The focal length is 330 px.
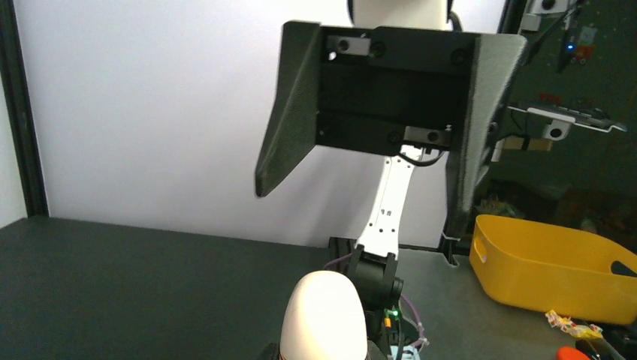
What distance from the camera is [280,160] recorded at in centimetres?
14.2

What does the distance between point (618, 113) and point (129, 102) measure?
10.616 feet

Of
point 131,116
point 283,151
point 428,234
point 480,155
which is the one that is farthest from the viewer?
point 428,234

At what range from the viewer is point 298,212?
0.82 meters

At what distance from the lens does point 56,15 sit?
66.8cm

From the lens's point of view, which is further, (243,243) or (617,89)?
(617,89)

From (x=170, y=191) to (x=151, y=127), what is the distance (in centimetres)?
15.8

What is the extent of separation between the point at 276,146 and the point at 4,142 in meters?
0.88

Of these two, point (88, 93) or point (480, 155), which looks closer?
point (480, 155)

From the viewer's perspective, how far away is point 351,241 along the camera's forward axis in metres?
0.83

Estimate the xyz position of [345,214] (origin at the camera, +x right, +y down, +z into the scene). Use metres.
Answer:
(0.060, 0.081, 0.820)

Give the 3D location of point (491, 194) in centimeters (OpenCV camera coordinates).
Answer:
(145.7, 10.3, 278.0)

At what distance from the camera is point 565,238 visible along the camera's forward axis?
0.77m

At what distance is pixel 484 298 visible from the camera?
0.67 meters

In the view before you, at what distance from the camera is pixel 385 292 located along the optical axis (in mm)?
445

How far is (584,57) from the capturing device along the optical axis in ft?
7.70

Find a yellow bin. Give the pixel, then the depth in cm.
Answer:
(552,266), 58.5 cm

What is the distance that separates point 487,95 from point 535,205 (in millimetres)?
3224
